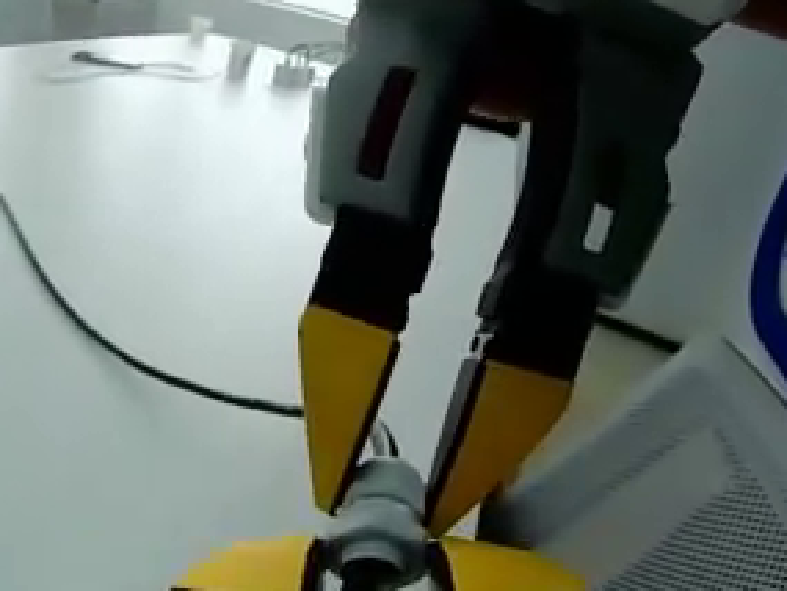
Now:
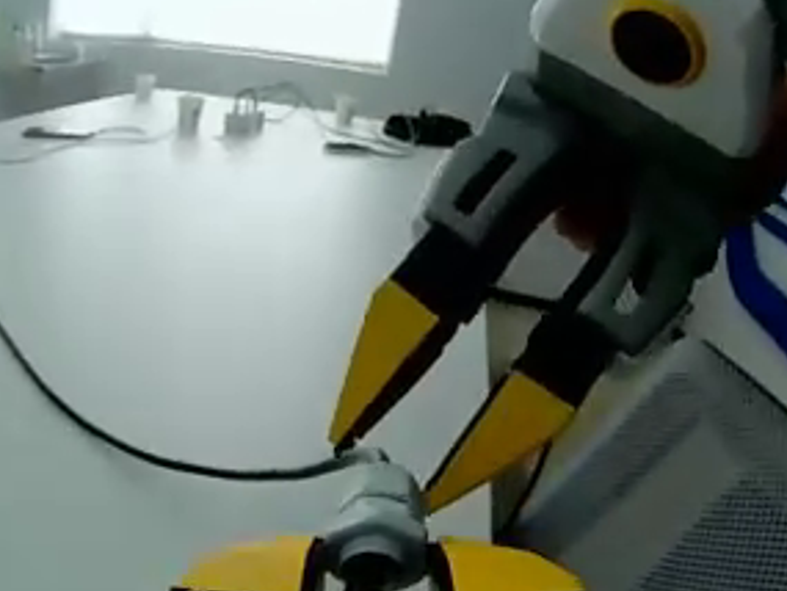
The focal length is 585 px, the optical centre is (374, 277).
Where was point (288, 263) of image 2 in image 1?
hidden
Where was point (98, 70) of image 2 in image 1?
[154, 7]
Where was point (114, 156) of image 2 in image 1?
[160, 89]
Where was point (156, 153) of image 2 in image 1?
[202, 91]
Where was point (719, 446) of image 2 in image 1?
[715, 451]
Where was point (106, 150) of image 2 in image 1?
[152, 82]
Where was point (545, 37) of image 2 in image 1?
moved
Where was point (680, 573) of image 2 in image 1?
[662, 568]
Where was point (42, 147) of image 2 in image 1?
[88, 71]
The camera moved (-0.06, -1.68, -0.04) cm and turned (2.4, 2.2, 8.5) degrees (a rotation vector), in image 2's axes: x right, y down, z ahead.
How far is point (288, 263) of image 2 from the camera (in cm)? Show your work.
In image 1: hidden, so can't triangulate
Depth by eye ~ 71.0 cm
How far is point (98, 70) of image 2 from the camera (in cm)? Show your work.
In image 1: (154, 7)
Lens distortion: too large to triangulate
Depth by eye ~ 262.1 cm
